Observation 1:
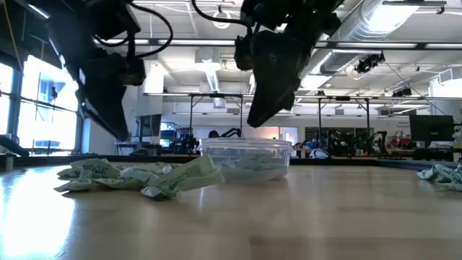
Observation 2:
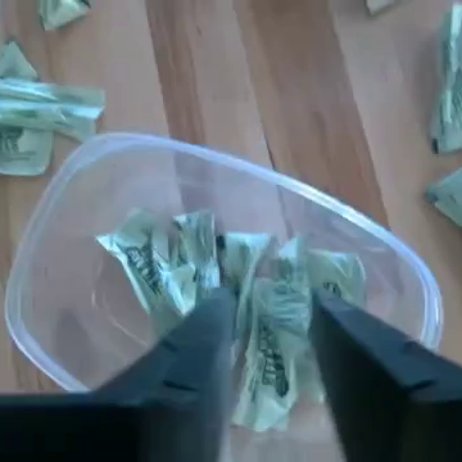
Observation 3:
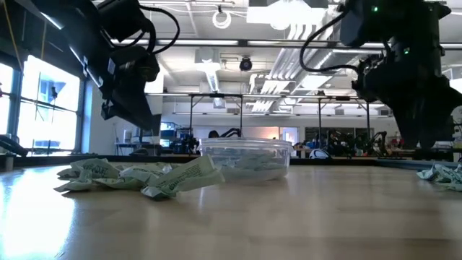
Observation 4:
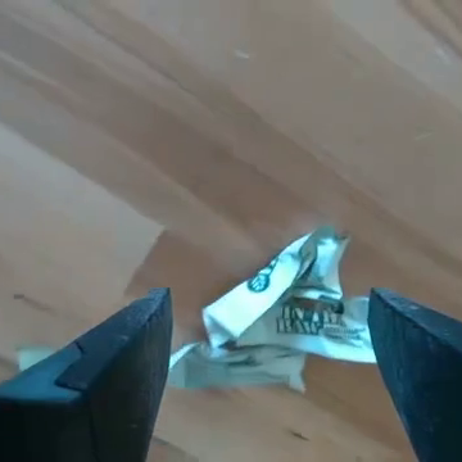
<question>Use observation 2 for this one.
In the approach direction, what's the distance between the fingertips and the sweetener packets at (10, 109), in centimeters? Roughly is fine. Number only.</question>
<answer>12</answer>
